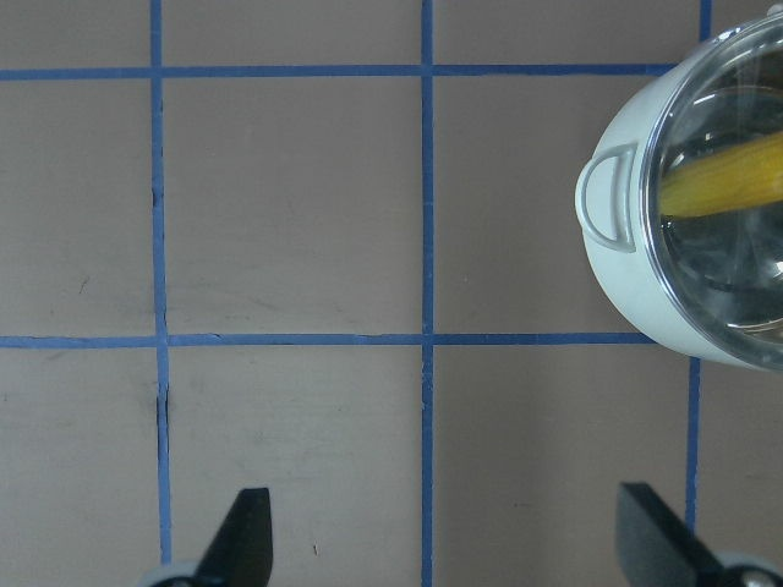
<question>Quick check: fingertips to the lid, along the approach axis, how far? Report lengths in metres. Leave out the unit.</question>
<answer>0.273</answer>
<question>Which way should you move, and how far in each direction, so you point directly at the lid? Report lengths in metres. Leave out the unit. Count right and down as positive.</question>
<answer>(+0.225, -0.127)</answer>
<question>For the next grasp on the pot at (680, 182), shift left or shift right?</question>
<answer>right</answer>
<question>Project the fingertip-to-pot vector onto the approach axis: how long is it? Report lengths in metres. Leave out the unit.</question>
<answer>0.275</answer>
